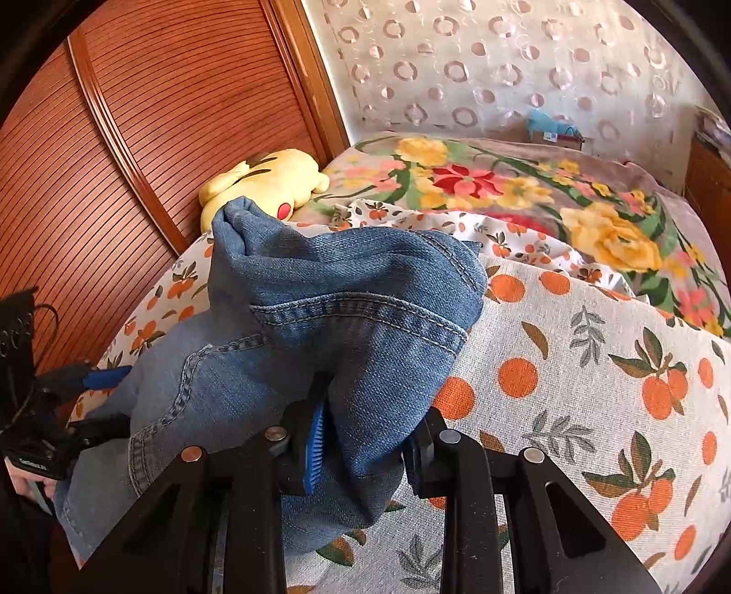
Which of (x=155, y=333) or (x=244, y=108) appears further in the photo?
(x=244, y=108)

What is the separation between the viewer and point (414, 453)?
77mm

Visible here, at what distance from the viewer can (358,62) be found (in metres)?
1.36

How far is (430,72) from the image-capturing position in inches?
49.66

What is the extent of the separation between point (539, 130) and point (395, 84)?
3.046 feet

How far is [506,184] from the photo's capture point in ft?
2.30

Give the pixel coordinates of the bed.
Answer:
(571,366)

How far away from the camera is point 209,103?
590 mm

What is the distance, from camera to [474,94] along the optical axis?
125.2 centimetres

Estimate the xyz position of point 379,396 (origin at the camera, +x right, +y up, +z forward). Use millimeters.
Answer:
(4, -27, 90)

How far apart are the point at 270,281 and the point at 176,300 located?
20.4 cm

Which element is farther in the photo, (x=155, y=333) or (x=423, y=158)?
(x=423, y=158)

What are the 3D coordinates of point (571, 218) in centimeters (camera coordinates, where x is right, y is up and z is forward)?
(50.5, 23.1, 55.6)

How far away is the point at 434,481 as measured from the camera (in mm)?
68

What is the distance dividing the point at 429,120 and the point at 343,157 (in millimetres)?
1005

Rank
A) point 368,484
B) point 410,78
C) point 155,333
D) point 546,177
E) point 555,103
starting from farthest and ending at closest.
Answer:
point 410,78 → point 555,103 → point 546,177 → point 155,333 → point 368,484

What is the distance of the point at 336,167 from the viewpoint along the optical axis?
2.945ft

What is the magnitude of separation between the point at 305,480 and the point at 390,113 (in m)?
2.08
